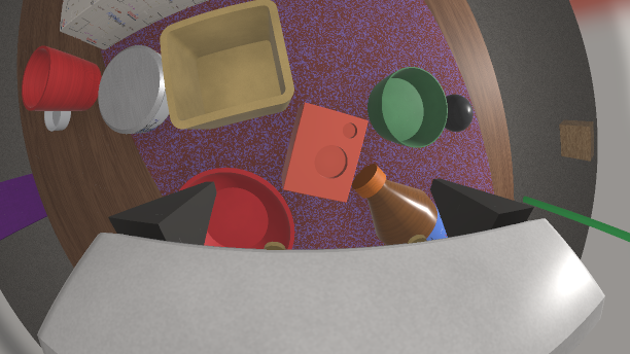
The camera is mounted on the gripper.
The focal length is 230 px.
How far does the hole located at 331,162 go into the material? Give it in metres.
0.006
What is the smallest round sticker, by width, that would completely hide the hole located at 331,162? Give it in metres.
0.026
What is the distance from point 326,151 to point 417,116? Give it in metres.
0.126
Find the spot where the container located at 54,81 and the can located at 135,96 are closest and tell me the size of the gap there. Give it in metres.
0.027
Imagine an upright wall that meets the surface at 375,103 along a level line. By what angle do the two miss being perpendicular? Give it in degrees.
86
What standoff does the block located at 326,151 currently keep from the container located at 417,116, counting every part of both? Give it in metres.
0.019
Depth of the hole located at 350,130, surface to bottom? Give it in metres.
0.005
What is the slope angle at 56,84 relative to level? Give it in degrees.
90
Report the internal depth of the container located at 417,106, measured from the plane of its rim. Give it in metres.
0.038
